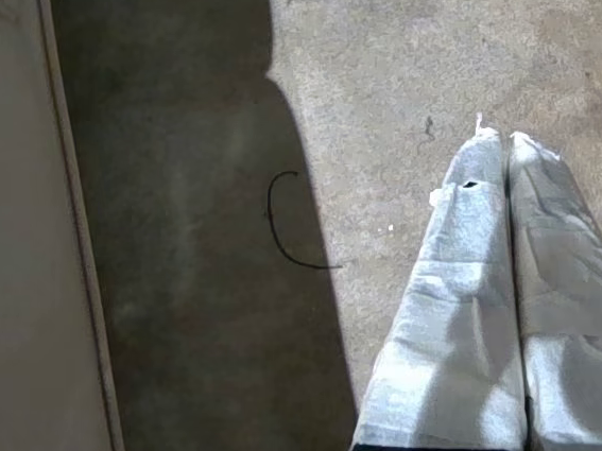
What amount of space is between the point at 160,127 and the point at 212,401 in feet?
0.769

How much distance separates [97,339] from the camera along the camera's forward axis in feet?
1.522

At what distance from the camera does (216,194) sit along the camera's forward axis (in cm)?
60.4

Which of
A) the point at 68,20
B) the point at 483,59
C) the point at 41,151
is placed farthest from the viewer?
the point at 68,20

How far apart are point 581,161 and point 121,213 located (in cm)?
39.1

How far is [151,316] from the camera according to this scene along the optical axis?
0.616 meters

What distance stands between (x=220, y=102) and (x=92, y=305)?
0.214 metres

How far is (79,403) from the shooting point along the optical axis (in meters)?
0.425

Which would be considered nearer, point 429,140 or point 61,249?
point 61,249

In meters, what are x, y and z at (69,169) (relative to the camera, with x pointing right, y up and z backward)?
(-0.140, 0.036, -0.464)

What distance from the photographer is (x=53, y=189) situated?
1.432ft

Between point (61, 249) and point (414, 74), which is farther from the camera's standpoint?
point (414, 74)

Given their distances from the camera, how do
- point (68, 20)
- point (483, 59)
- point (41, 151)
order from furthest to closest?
point (68, 20) > point (483, 59) > point (41, 151)

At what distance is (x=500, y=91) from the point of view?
1.842 ft

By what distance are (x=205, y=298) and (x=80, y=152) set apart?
0.532ft

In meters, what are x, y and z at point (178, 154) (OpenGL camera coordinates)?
(-0.099, 0.060, -0.608)

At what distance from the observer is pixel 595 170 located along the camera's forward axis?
1.799 feet

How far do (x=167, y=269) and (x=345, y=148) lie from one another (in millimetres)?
181

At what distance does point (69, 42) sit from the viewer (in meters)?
0.620

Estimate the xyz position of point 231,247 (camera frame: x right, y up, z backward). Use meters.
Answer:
(-0.054, -0.018, -0.603)

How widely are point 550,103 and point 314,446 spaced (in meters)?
0.352

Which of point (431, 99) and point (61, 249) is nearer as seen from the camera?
point (61, 249)

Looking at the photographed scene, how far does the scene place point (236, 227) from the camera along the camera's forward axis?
602mm
